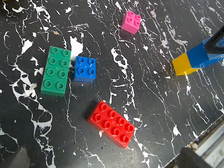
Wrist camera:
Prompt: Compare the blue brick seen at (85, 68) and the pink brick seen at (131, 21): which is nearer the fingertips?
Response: the blue brick

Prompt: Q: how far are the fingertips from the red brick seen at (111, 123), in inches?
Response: 4.9 inches

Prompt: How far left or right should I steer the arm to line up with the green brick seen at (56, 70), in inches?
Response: left by 2.6 inches

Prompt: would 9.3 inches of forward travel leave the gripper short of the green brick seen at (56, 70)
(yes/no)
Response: no

